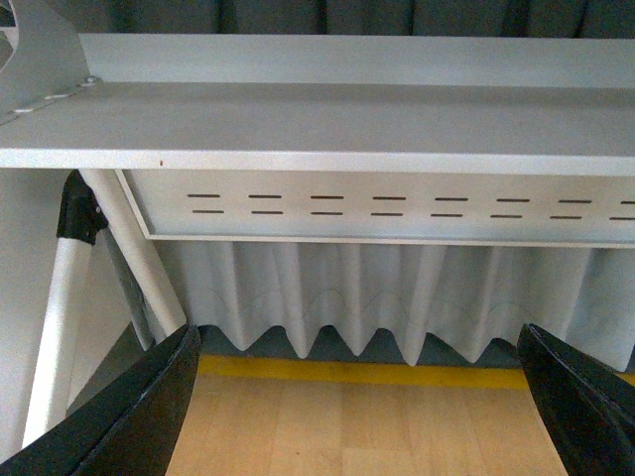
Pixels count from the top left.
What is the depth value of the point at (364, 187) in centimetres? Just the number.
54.7
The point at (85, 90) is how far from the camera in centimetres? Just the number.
49.0
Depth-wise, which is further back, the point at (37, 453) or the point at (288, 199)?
point at (288, 199)
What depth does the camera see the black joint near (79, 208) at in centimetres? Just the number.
52.1
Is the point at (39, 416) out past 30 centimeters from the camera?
yep
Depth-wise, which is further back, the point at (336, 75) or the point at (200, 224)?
point at (200, 224)
